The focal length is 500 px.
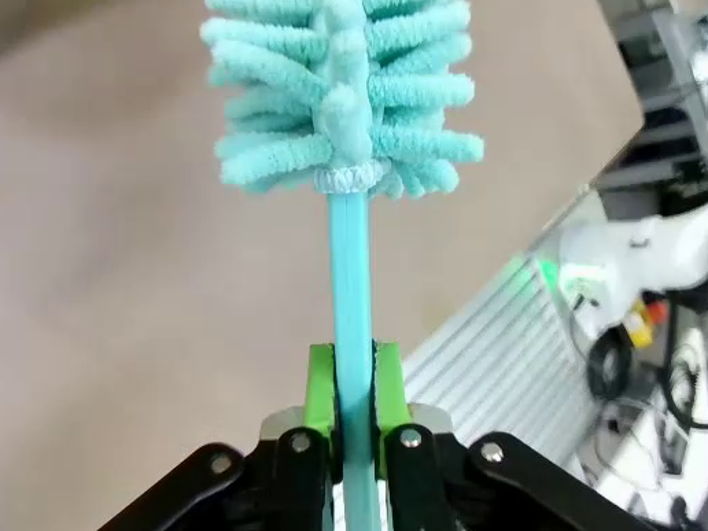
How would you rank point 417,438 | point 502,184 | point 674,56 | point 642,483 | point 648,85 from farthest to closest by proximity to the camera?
point 648,85
point 674,56
point 642,483
point 502,184
point 417,438

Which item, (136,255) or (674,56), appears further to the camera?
(674,56)

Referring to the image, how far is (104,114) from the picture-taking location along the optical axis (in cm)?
34.2

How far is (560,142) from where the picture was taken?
0.625m

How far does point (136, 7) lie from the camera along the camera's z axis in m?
0.350

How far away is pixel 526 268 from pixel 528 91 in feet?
1.014

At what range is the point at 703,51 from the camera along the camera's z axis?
141.1 cm

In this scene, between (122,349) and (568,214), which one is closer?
(122,349)

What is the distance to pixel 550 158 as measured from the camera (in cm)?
61.2

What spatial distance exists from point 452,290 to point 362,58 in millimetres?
436

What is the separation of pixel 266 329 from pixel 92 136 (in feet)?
0.694

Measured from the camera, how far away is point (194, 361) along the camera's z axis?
0.379 metres

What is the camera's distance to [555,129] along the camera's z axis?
61.9 centimetres

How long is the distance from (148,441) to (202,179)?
21.4cm

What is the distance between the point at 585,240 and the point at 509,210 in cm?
30.0

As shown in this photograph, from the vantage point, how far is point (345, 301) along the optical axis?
0.124 meters

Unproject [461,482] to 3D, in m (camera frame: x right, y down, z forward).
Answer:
(0.023, 0.047, 0.100)

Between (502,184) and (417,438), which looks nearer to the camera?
(417,438)

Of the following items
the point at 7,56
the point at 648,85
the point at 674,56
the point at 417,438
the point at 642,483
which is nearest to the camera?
the point at 417,438

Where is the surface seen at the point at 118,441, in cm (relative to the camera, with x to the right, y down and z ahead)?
(-18.3, 13.7, 34.4)

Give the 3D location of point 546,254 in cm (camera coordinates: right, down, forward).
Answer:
(33.0, -1.8, 81.1)

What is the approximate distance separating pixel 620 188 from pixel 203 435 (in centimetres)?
208.8

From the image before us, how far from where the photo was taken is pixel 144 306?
14.16 inches
